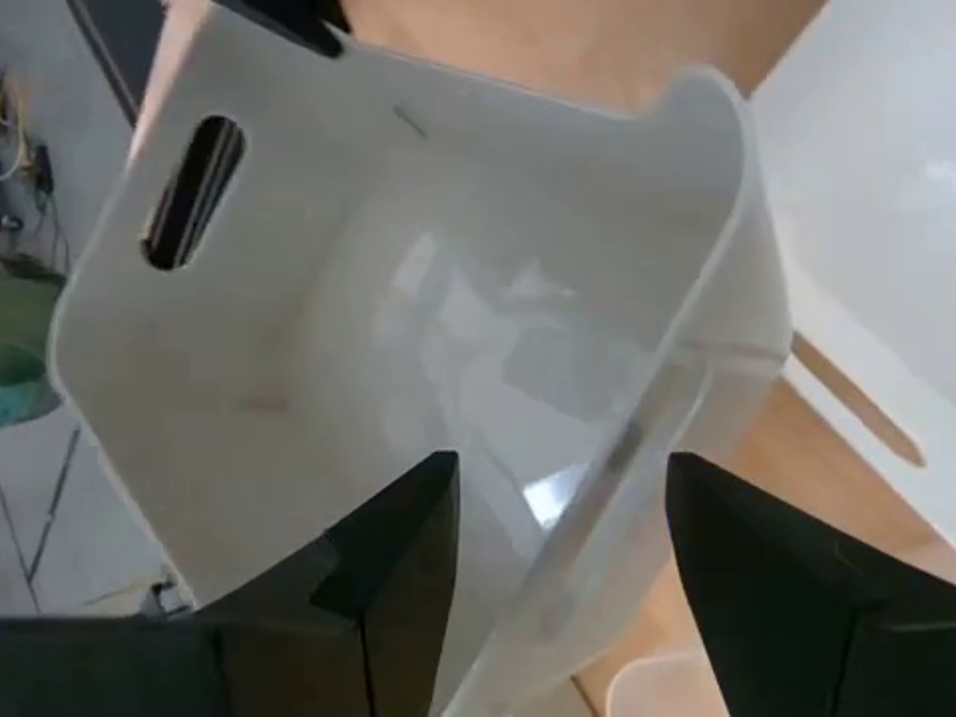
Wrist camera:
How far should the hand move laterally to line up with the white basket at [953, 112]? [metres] Lining my fingers up with the white basket at [953, 112] takes a sideways move of 0.124 metres right.
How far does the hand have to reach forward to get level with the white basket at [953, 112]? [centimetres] The gripper's remaining advance to be level with the white basket at [953, 112] is 11.6 centimetres.
